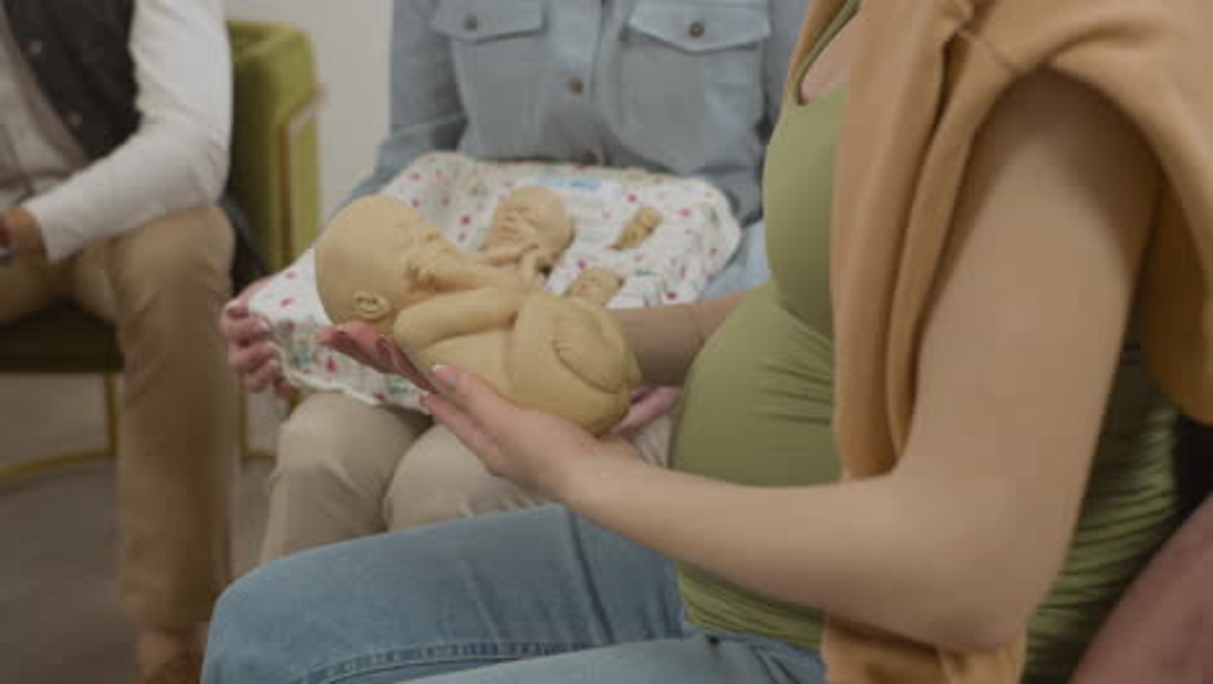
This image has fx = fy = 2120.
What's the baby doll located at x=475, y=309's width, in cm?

That'd be about 15.2 centimeters.

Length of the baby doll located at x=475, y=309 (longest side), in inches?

around 11.0 inches

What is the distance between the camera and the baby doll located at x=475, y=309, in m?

I'd estimate 1.694 meters.

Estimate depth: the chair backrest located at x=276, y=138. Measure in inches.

Estimated at 112.2 inches.

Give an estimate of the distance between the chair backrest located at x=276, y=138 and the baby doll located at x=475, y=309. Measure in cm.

roughly 123.1 centimeters

